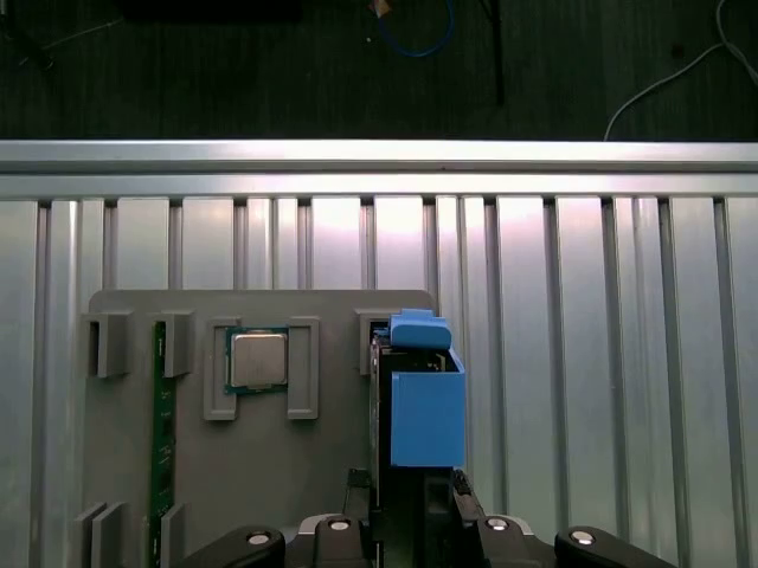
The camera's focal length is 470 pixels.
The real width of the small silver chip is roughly 3.0 centimeters.
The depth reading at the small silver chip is 26.9 centimeters.
